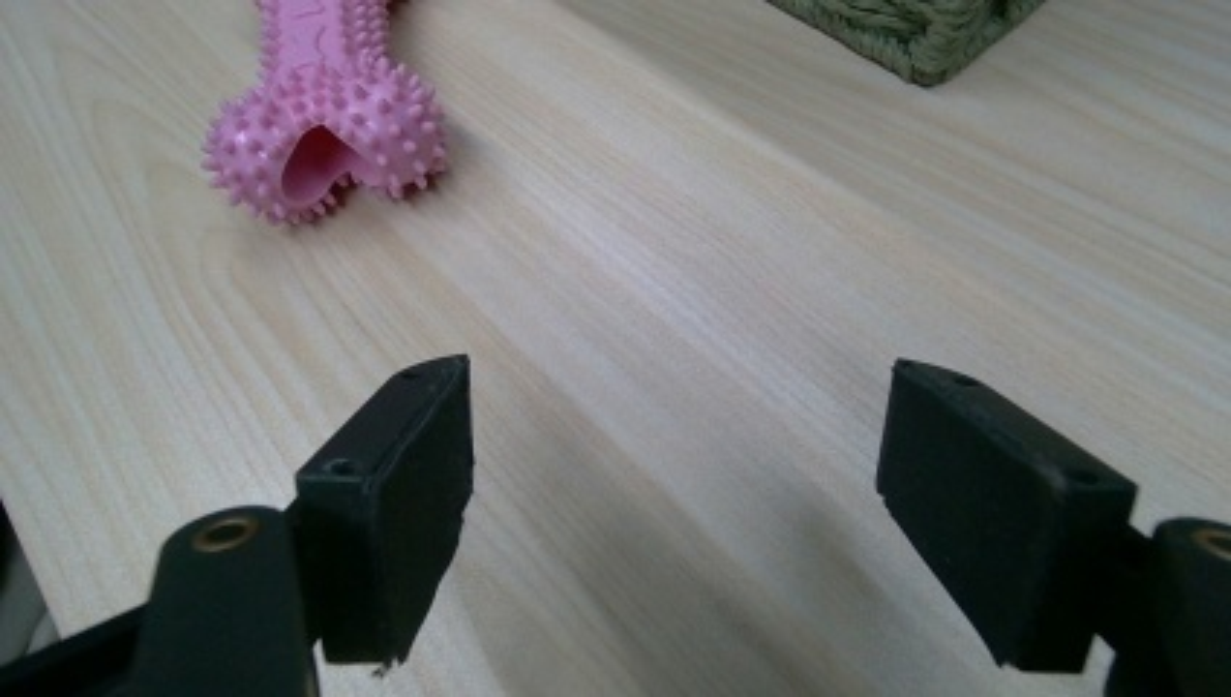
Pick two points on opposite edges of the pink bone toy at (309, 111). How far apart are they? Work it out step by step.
Real size ≈ 5.2 cm
Edge pixels: (222, 111), (439, 111)
Size in pixels = 439 - 222 = 217 px
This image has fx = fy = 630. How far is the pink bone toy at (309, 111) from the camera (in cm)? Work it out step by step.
Distance from the camera = focal length · real size / size in pixels = 630 · 5.2 / 217 = 15.1 cm
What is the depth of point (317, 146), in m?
0.158
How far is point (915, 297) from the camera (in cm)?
14.0
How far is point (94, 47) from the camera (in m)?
0.215
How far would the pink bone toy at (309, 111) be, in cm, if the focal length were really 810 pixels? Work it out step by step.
Distance from the camera = focal length · real size / size in pixels = 810 · 5.2 / 217 = 19.4 cm
